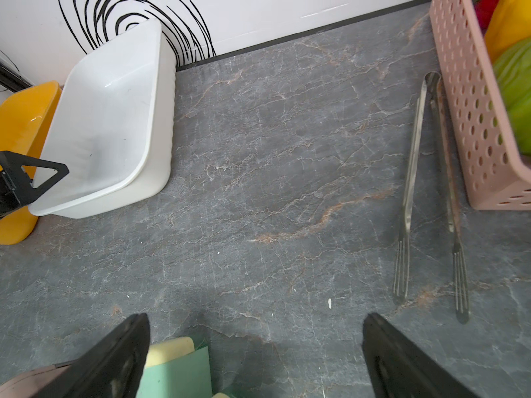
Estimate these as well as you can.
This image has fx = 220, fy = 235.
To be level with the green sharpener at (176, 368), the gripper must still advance 48 mm.
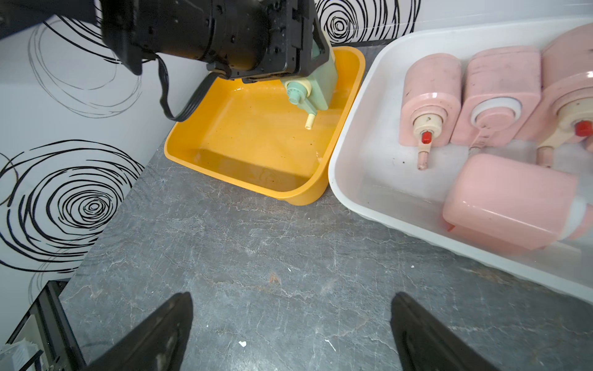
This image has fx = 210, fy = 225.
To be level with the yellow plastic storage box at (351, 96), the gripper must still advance 229 mm.
